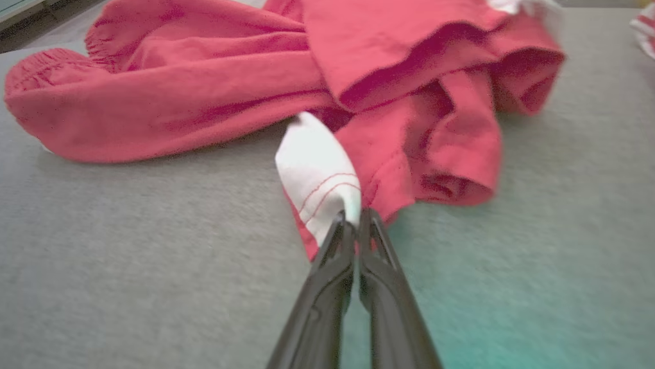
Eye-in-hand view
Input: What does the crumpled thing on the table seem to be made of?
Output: It seems to be made of soft woven fabric.
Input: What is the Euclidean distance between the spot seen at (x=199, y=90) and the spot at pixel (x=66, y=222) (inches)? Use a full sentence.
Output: The straight-line distance between the spot seen at (x=199, y=90) and the spot at pixel (x=66, y=222) is 3.5 inches.
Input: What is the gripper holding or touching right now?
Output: A white and red fabric edge
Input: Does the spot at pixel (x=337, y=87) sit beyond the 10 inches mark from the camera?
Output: No
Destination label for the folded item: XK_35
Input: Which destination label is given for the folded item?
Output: The folded item's destination label is XK_35.
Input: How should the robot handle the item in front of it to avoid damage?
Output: Pinch the cloth gently and lift it slowly so it doesn't snag or stretch.
